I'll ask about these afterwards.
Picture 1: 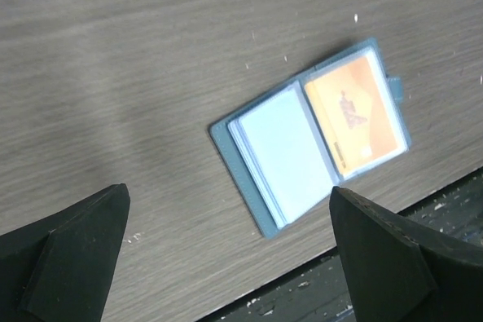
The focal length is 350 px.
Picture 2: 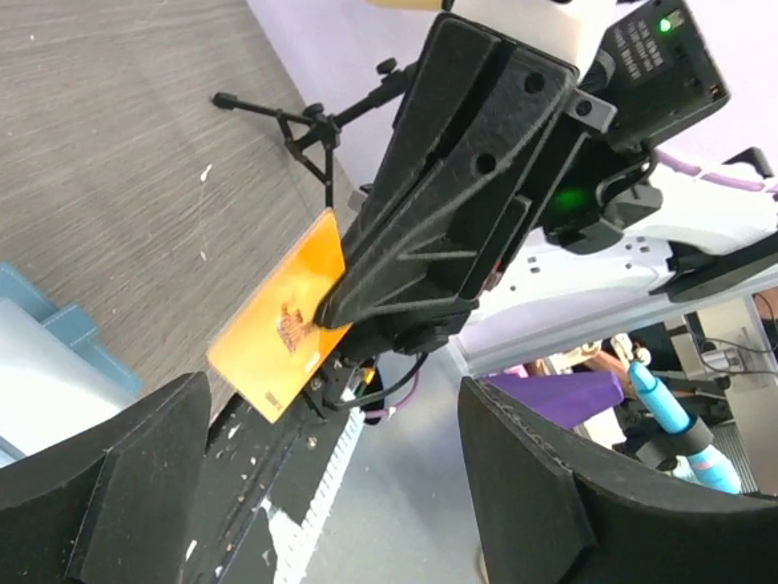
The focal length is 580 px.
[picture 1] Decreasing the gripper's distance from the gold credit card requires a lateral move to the right.
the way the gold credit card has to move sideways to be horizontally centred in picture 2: right.
